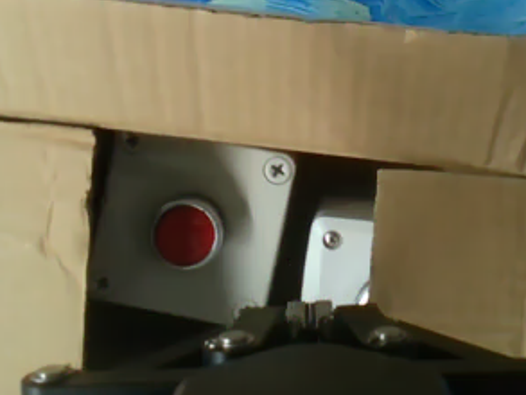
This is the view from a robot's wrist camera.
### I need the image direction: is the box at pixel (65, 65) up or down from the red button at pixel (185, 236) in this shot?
up

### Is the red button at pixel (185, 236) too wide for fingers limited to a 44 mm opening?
nope

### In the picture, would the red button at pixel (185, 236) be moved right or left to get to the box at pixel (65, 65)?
left

